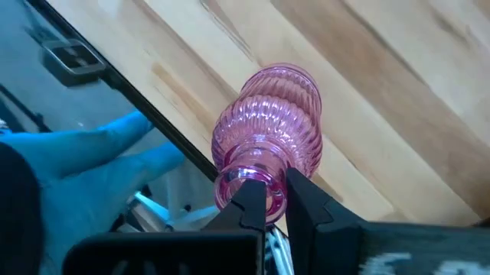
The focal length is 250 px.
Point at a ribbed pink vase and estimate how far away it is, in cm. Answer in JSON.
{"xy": [266, 134], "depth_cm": 11.5}
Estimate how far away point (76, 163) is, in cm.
88.8
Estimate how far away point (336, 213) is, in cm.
6.7
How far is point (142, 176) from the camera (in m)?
1.107
